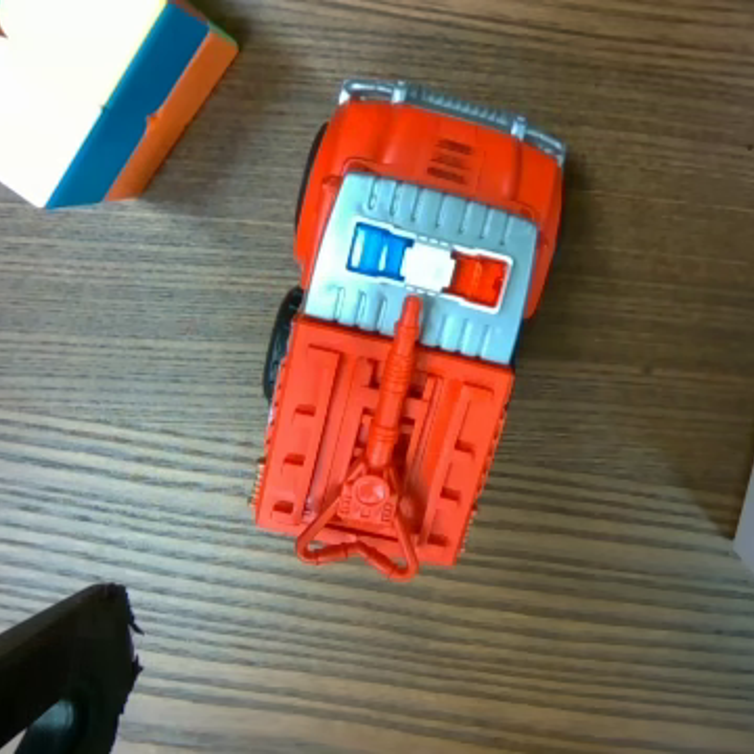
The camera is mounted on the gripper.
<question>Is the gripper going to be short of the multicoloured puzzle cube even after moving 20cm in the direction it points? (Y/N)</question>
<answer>N</answer>
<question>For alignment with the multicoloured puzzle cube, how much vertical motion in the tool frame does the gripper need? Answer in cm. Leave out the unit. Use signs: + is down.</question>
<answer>-6.6</answer>
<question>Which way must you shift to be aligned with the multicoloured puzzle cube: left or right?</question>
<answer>left</answer>
